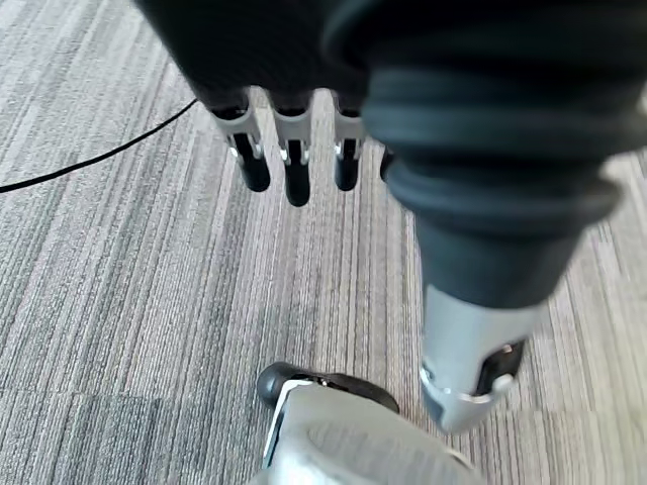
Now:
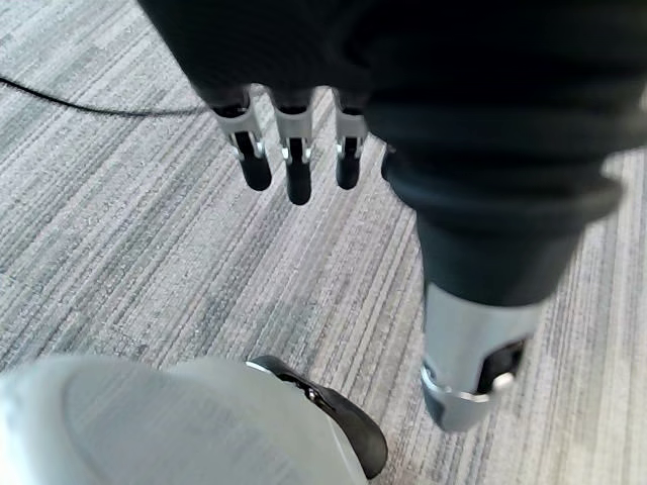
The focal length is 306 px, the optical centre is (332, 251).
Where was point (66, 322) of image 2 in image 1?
[73, 408]
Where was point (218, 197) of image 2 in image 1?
[173, 239]
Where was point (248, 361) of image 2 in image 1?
[258, 375]
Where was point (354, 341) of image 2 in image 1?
[342, 322]
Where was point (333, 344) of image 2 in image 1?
[326, 331]
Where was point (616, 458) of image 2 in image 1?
[570, 336]
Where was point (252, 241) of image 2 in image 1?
[221, 270]
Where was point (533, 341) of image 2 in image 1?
hidden
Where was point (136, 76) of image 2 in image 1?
[38, 143]
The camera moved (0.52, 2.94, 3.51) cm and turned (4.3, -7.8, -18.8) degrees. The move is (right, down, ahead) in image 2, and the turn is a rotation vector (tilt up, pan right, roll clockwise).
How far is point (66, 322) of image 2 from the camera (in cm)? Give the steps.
Match in image 1: (73, 408)
Lens distortion: small
Without the rotation = (73, 408) rotated by (-4.3, 7.8, 18.8) degrees = (95, 339)
Parallax in x = 95 - 66 = 29 px
Pixels from centre = 95 - 332 = -237 px
Depth = (focal length * move right - pixels from centre * move ahead) / parallax = (306 * 0.52 - (-237) * 3.51) / 29 = (159.12 - (-831.87)) / 29 = 990.99 / 29 = 34.2 cm
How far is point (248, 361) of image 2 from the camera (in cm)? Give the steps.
Match in image 1: (258, 375)
Lens distortion: small
Without the rotation = (258, 375) rotated by (-4.3, 7.8, 18.8) degrees = (259, 374)
Parallax in y = 374 - 361 = 13 px
Pixels from centre = 374 - 251 = 123 px
Depth = (focal length * move down - pixels from centre * move ahead) / parallax = (306 * 2.94 - 123 * 3.51) / 13 = (899.64 - 431.73) / 13 = 467.91 / 13 = 36.0 cm
